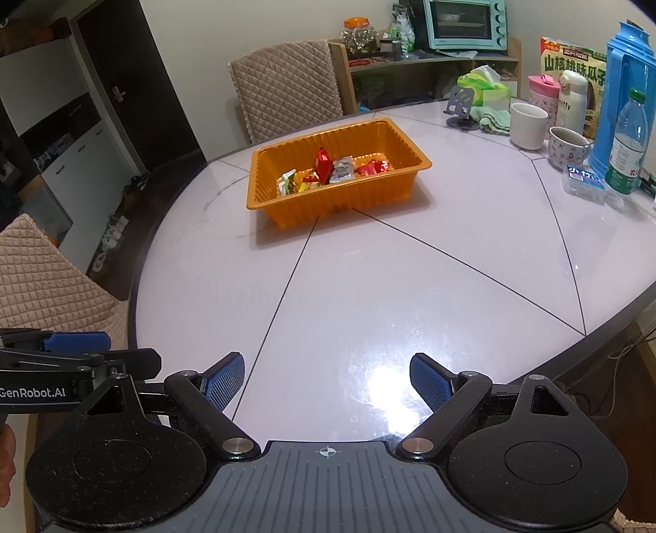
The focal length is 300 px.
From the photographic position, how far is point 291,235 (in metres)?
0.465

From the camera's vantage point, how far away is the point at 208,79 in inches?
46.25

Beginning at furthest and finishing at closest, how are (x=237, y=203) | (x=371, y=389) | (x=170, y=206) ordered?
(x=170, y=206) → (x=237, y=203) → (x=371, y=389)

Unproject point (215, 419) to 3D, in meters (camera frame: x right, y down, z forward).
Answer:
(-0.028, 0.033, 0.067)

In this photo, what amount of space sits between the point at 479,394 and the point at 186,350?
37.7 cm

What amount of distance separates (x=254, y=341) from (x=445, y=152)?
499 millimetres

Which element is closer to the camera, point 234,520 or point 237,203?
point 234,520

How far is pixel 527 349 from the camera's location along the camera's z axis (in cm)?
27.6

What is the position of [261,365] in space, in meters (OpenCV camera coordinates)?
(-0.076, 0.094, 0.335)

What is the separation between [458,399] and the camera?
7.4cm

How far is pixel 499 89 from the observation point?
0.577 m

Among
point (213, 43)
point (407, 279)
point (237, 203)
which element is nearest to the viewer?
point (407, 279)

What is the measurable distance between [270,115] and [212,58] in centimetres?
46.1

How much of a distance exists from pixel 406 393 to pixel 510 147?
55.8 cm

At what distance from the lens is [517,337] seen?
287 millimetres

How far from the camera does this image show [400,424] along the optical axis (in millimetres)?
264

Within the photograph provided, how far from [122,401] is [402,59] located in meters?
1.383

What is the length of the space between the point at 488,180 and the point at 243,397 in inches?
19.84

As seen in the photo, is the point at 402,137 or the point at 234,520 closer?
the point at 234,520

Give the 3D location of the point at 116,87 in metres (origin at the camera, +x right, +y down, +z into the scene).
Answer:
(-2.125, -1.968, 2.035)

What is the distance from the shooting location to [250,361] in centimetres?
34.1

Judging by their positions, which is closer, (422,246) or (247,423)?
(247,423)

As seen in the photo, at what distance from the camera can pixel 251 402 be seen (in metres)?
0.309
